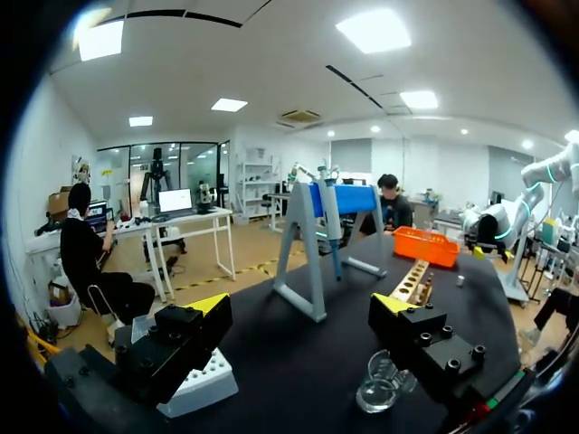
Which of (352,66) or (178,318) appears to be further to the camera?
(352,66)

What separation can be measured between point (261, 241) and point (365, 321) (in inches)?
116.73

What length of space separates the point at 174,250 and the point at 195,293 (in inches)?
57.61

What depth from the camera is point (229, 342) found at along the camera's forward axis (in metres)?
0.285

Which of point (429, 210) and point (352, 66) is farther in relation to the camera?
point (429, 210)

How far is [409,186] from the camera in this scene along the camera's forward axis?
4635 millimetres

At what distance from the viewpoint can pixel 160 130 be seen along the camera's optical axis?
372.1 centimetres

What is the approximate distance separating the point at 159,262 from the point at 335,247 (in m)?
2.749

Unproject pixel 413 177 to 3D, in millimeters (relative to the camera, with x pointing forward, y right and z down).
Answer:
(4481, 3149, -1336)

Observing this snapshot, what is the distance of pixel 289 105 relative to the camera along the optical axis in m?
3.342

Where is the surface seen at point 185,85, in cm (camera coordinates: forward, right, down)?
(198.0, -175.3, -218.9)

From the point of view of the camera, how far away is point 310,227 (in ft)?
1.156

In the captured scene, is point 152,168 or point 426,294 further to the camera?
point 152,168

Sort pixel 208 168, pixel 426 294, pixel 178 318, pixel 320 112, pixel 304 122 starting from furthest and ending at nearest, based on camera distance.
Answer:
pixel 208 168 → pixel 304 122 → pixel 320 112 → pixel 426 294 → pixel 178 318

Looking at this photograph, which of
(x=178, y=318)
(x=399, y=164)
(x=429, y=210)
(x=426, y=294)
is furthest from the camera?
(x=399, y=164)

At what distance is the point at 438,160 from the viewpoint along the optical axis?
386.0 cm

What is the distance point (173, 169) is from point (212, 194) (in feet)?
13.809

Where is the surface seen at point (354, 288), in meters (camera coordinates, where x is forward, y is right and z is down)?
(0.485, 0.149, 0.169)

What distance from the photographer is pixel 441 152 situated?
3735 mm

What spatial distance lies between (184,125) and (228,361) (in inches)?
212.48

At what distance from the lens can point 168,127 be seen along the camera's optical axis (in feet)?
12.209

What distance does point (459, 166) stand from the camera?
3489 millimetres

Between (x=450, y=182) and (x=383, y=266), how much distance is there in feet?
16.572
